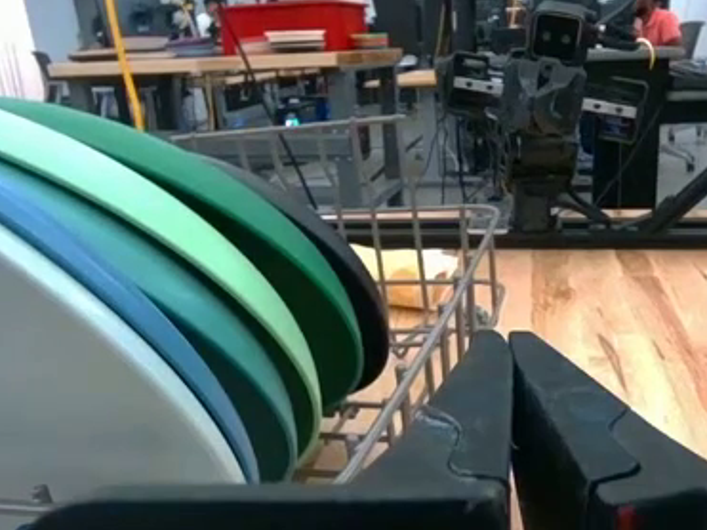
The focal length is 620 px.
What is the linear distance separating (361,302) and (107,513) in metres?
0.270

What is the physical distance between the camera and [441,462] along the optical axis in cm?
6.1

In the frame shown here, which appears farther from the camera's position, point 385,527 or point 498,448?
point 498,448

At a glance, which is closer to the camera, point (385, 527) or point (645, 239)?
point (385, 527)

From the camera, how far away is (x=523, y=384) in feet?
0.275

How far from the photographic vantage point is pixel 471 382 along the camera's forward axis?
8.1 centimetres

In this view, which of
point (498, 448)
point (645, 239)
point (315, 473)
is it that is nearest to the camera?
point (498, 448)

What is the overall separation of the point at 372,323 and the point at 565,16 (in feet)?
1.308

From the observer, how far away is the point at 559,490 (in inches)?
2.70

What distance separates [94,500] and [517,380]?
2.35 inches

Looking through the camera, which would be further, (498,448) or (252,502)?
(498,448)

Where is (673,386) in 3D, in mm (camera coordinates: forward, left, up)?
(422, -234, -90)

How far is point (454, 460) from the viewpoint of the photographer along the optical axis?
62 millimetres

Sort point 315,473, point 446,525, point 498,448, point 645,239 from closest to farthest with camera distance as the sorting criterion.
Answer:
1. point 446,525
2. point 498,448
3. point 315,473
4. point 645,239

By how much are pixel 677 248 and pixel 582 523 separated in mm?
731

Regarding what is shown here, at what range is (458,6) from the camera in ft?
3.899

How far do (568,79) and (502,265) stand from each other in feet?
0.768

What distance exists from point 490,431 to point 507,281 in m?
0.592

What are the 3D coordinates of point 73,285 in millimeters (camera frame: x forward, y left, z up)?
(150, 61, -4)

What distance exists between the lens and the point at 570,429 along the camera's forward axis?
6.8cm

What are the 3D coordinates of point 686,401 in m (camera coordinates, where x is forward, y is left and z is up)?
(0.402, -0.234, -0.097)

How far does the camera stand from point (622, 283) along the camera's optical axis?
1.983ft

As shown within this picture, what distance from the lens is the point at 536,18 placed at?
566mm
